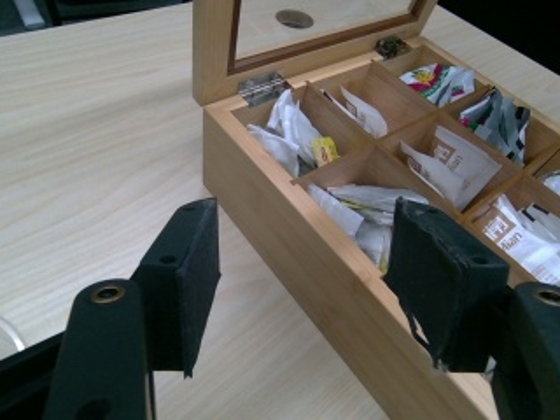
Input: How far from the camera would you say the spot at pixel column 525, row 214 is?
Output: about 25.0 cm
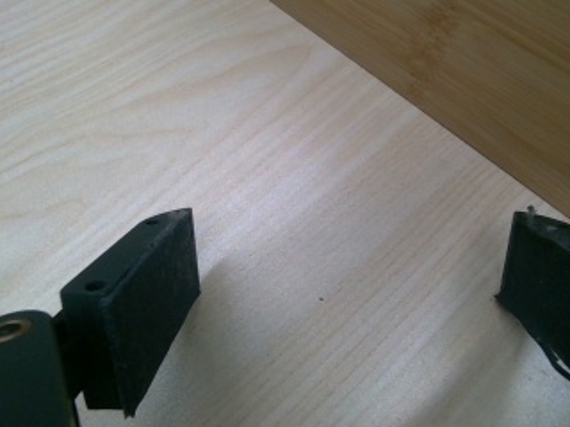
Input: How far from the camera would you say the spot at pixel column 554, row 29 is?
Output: about 7.8 cm
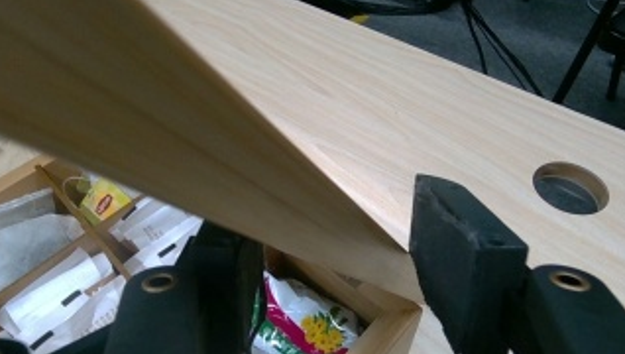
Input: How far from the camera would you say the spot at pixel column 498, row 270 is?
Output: about 7.1 cm
